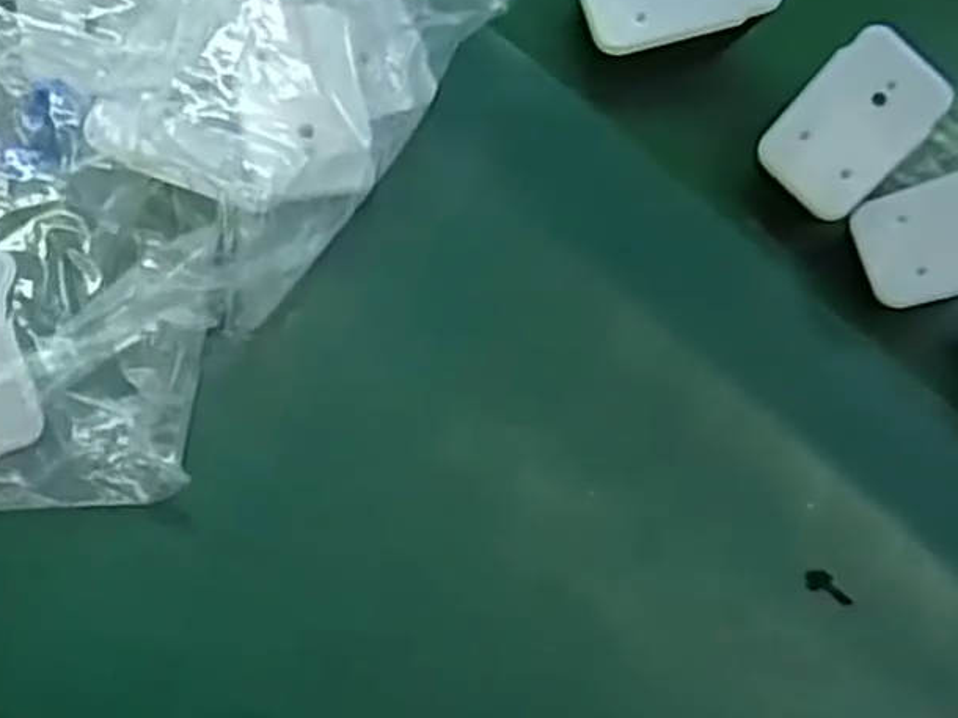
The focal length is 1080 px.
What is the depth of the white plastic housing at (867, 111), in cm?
40.1
